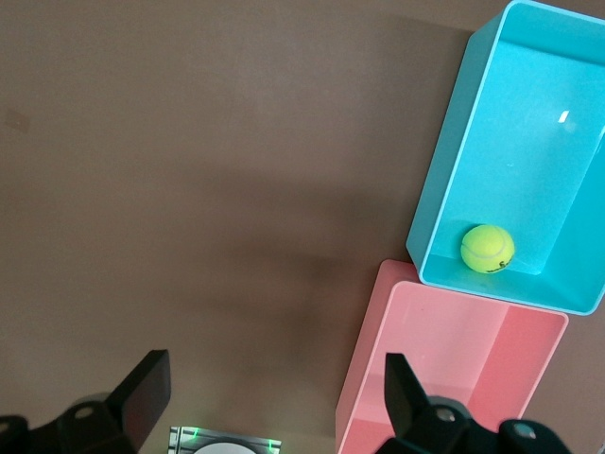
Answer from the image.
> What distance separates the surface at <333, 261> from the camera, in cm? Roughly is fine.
About 55 cm
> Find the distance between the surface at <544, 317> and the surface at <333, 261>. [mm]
About 304 mm
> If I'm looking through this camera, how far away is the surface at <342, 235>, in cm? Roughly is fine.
About 54 cm
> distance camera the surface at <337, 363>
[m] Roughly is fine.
About 0.60 m
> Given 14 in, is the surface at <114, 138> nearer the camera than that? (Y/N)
N
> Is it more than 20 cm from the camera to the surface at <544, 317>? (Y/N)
Y
